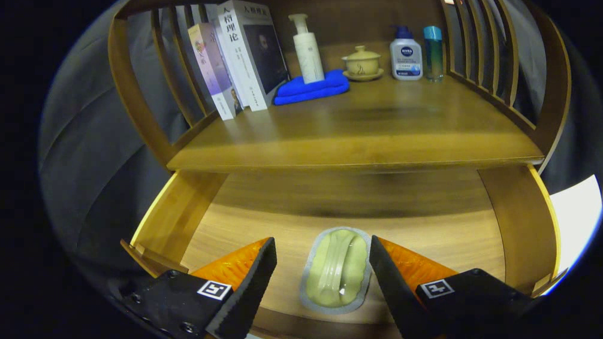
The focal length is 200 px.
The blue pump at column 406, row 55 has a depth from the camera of 0.269 meters.
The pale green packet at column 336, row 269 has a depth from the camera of 0.177 meters.
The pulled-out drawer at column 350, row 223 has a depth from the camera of 0.246 meters.
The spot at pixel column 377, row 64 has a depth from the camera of 0.313 meters.
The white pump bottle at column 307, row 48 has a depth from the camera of 0.302 meters.
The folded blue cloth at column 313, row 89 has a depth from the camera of 0.314 meters.
